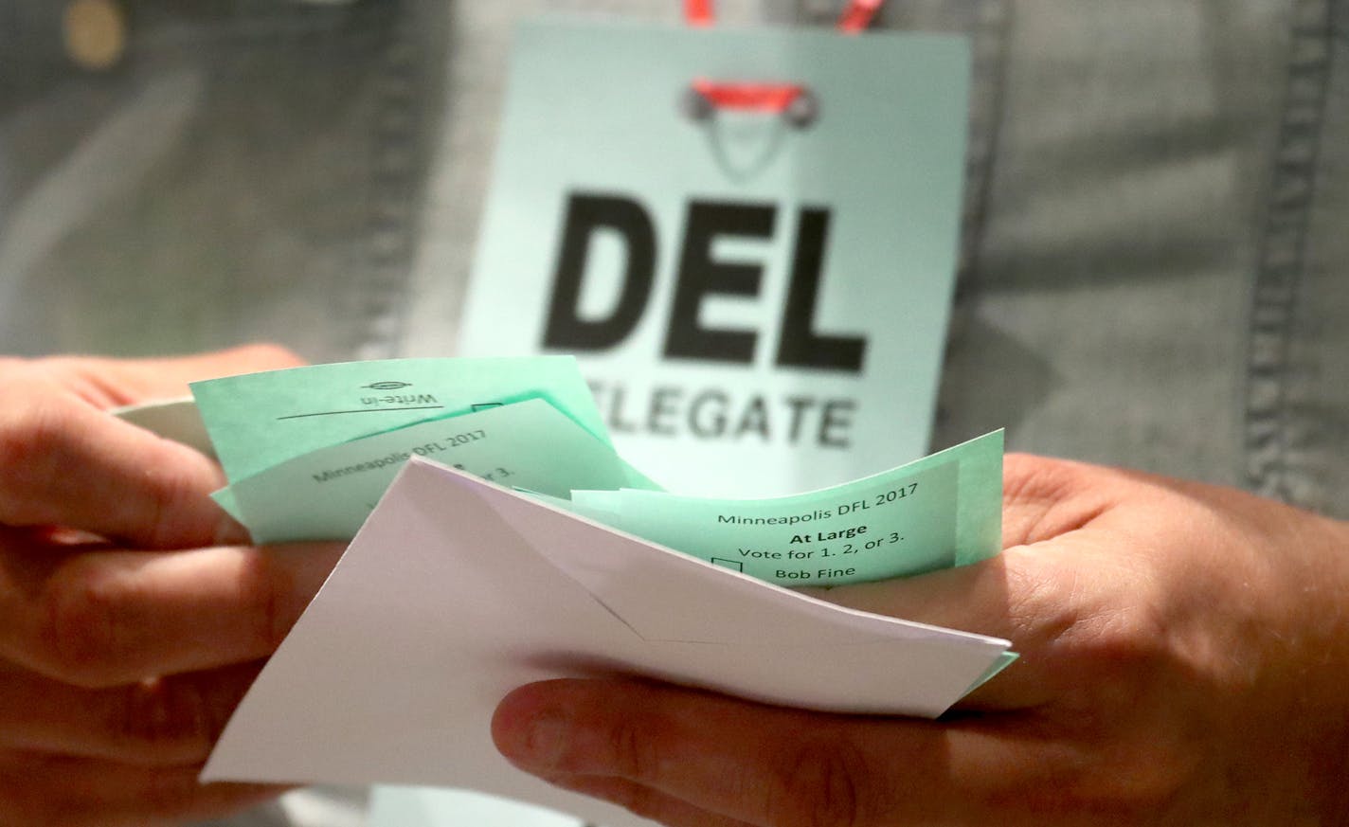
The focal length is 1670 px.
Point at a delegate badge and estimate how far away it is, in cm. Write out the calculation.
Position in the image: (732, 243)
Edge pixels: (506, 110), (939, 365)
Size in the image = √((939 - 506)² + (365 - 110)²) = 503 px
Actual size ≈ 13.3 cm
Depth = focal length × actual size / size in the image = 1670 × 13.3 / 503 = 44.2 cm
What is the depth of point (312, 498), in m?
0.319
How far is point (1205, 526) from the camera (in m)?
0.329
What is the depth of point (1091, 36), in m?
0.436
